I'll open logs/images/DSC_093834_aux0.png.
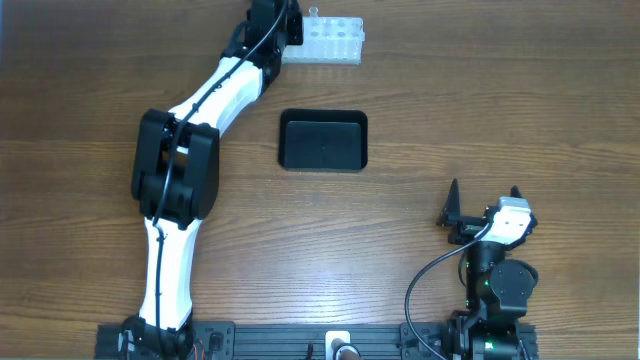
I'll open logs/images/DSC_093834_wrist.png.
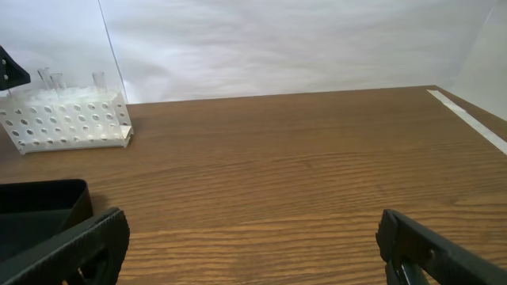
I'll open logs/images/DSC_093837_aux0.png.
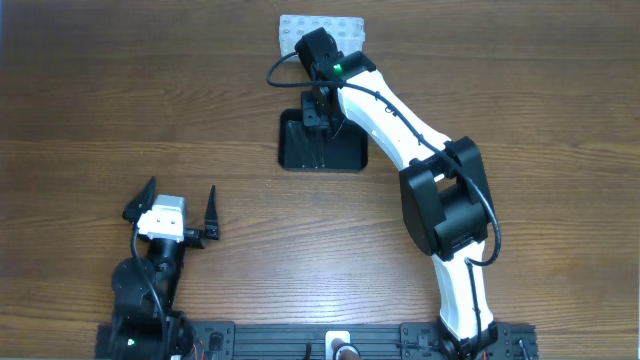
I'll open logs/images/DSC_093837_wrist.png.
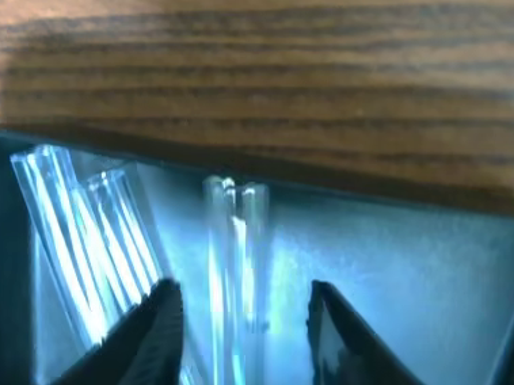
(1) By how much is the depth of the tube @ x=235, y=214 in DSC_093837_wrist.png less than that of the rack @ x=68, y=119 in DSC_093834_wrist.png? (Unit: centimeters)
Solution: 27.6 cm.
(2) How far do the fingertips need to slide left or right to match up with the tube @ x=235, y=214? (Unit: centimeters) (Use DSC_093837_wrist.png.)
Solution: Left by 0.7 cm.
